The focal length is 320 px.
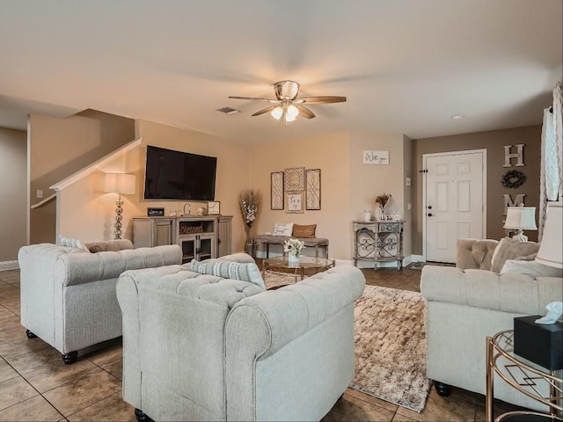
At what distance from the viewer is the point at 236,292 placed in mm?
1328

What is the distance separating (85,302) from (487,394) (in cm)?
245

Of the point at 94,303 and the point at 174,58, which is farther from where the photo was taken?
the point at 174,58

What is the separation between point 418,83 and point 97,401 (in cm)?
398

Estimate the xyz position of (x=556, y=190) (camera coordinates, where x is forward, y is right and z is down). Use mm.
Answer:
(3369, 2879, -216)

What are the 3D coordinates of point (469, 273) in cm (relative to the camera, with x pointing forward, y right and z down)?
(177, 103, 35)

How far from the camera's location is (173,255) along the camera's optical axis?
8.98 feet

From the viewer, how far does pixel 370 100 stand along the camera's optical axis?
4.13 metres

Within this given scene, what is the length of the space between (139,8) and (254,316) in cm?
231

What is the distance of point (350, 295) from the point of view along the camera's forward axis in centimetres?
167

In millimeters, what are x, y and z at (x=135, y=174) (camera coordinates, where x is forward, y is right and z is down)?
(5074, -2296, -576)

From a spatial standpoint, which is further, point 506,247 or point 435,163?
point 435,163

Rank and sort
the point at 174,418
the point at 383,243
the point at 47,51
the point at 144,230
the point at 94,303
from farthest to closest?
the point at 383,243
the point at 144,230
the point at 47,51
the point at 94,303
the point at 174,418

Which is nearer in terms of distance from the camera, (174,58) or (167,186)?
(174,58)

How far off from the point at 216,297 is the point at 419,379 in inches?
59.5

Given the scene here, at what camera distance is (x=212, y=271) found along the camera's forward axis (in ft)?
5.34

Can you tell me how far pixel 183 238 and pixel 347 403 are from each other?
397cm

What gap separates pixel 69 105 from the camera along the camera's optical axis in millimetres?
4383

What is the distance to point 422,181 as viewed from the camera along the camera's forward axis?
631 centimetres

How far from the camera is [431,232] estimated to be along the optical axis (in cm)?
624

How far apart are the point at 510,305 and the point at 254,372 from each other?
132 centimetres

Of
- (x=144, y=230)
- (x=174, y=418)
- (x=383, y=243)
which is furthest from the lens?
(x=383, y=243)

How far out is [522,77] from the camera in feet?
11.1
